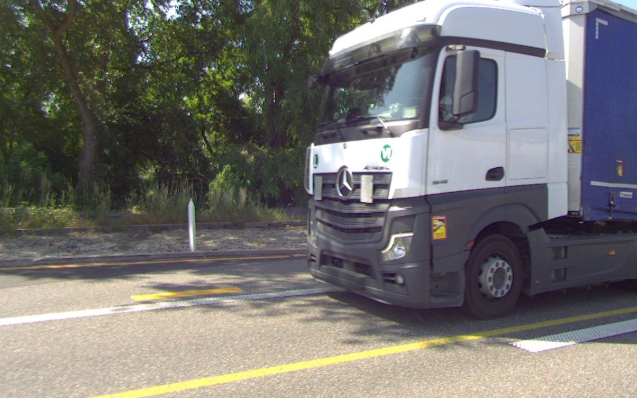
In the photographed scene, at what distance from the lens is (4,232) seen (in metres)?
11.6

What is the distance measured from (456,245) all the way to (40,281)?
19.3ft

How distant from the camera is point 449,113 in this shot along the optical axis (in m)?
6.18

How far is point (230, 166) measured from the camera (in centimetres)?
1955

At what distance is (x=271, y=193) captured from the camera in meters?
20.3

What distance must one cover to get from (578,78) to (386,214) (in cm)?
306

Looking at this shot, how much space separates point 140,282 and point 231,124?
22984mm

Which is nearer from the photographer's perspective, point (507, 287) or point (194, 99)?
point (507, 287)

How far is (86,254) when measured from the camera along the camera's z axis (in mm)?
9616

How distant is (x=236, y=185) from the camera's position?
19.1m

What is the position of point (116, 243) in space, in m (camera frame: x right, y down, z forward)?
(-4.77, 1.01, 12.41)

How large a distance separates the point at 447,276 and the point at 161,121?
18.6m

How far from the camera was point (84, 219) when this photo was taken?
13.1 meters

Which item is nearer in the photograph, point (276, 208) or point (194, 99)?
point (276, 208)

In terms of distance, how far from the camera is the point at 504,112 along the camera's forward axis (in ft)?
19.9

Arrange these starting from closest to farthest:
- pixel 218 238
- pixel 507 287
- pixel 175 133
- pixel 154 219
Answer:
1. pixel 507 287
2. pixel 218 238
3. pixel 154 219
4. pixel 175 133

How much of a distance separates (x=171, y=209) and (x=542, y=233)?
10.7 metres

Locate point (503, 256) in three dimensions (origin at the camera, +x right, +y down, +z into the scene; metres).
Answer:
(2.19, 0.65, 6.14)

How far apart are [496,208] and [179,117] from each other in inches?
746

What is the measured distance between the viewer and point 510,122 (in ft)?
19.7

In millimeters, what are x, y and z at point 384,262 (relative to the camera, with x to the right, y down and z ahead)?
(910, 838, 7139)

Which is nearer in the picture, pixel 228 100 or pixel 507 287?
pixel 507 287

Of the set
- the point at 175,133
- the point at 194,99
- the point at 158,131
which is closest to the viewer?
the point at 175,133
